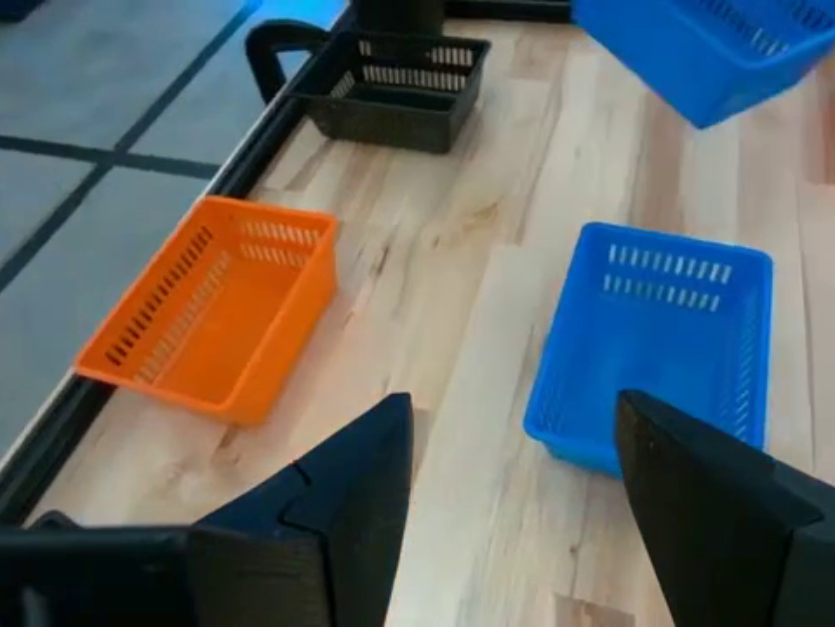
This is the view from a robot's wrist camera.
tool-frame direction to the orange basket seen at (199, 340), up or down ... down
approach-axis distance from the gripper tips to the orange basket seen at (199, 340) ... 27.5 centimetres
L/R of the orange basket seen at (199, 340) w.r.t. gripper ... left
